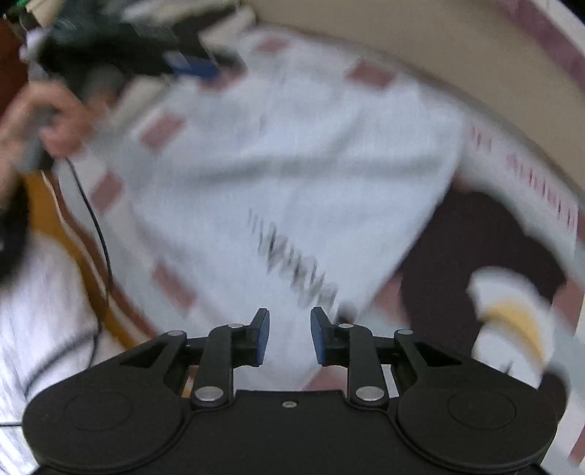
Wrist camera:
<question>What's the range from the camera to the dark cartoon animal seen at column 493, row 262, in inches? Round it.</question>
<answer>About 9 inches.</answer>
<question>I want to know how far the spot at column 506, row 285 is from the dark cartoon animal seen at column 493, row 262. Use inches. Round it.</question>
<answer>About 1 inch.</answer>
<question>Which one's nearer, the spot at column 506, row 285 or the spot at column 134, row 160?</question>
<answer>The spot at column 506, row 285.</answer>
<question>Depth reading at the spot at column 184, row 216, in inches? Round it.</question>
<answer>About 11 inches.</answer>
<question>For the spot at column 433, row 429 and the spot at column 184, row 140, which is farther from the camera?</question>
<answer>The spot at column 184, row 140.</answer>
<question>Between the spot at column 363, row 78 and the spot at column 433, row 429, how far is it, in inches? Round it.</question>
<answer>About 17 inches.</answer>
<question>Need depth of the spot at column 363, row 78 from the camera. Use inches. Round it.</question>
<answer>About 13 inches.</answer>
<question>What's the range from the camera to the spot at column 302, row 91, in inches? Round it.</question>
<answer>About 13 inches.</answer>
